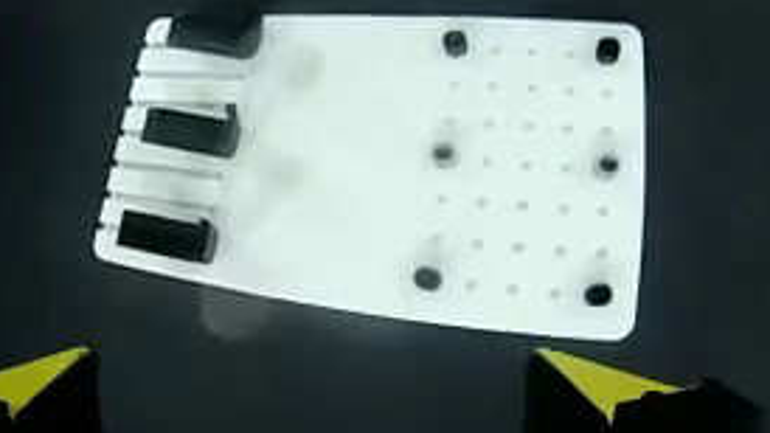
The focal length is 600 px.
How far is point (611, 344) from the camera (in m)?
0.244
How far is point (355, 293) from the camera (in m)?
0.284
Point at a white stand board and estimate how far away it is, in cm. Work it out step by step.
Location: (411, 184)
Edges: (363, 312), (383, 18)
Size in the image = √((383 − 363)² + (312 − 18)²) = 295 px
Physical size ≈ 15.6 cm
Distance = focal length × physical size ÷ size in the image = 600 × 15.6 ÷ 295 = 31.7 cm
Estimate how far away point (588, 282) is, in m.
0.252
